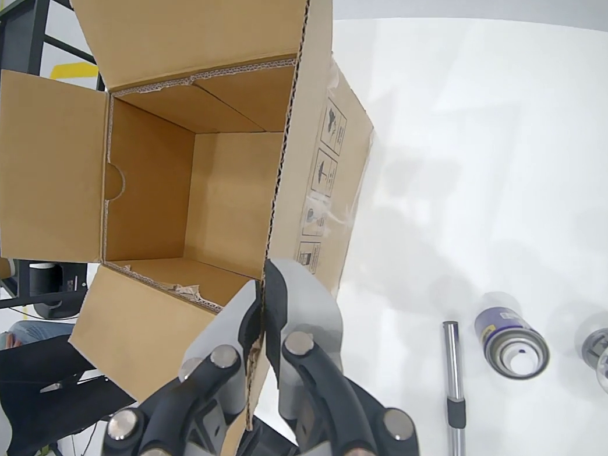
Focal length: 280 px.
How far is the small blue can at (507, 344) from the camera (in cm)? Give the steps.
Actual size ≈ 4.4 cm
Edges: (489, 363), (529, 324)
Size in pixels = √((529 - 489)² + (363 - 324)²) = 56 px
Depth = focal length · actual size / size in pixels = 280 · 4.4 / 56 = 22.0 cm
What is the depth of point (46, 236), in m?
0.353
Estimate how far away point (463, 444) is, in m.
0.309
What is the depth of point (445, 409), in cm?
32.3
